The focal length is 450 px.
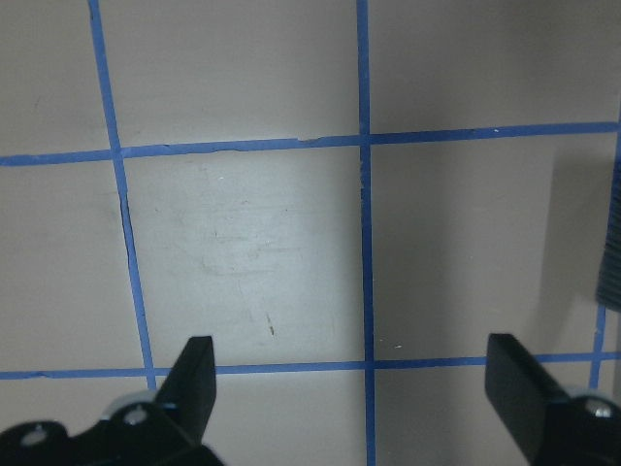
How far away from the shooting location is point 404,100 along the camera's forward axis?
1.378 feet

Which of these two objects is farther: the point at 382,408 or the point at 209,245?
the point at 382,408

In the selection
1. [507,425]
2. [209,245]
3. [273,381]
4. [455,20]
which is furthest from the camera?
[273,381]

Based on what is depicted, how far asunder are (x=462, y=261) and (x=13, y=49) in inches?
18.58

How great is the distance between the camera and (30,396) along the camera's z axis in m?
0.505

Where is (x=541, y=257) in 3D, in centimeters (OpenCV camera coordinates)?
(22.4, 2.6, 45.4)

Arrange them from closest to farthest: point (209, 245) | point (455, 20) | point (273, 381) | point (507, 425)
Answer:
point (507, 425)
point (455, 20)
point (209, 245)
point (273, 381)

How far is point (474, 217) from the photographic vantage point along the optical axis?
44.5 centimetres

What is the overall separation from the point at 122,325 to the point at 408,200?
32.6 cm

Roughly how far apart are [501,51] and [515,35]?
1.8 cm

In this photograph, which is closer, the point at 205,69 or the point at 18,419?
the point at 205,69

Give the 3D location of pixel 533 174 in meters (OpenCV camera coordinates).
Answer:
(0.206, -0.055, 0.434)

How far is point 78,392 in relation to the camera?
0.503m

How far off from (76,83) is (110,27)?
61mm

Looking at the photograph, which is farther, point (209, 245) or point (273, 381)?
point (273, 381)

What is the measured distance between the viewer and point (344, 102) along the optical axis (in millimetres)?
421

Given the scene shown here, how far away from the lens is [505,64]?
41.1cm

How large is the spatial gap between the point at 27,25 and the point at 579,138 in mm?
520

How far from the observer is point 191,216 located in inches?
17.75

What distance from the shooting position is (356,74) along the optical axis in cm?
41.5

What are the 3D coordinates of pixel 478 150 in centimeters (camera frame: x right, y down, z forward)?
(15.2, -7.7, 43.0)

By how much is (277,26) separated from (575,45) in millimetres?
268

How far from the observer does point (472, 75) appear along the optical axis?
1.357ft
